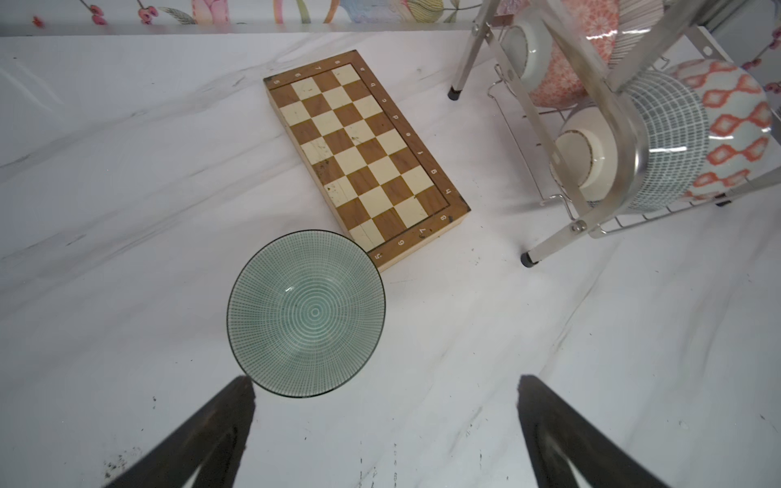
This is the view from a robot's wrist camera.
Compared with the spot now at the image centre, does the rack at x=595, y=221 slip out of the picture earlier or later when the camera turns left?

earlier

To drag the rack at x=595, y=221 toward the middle of the image, which side of it do you hold, left or right?

left

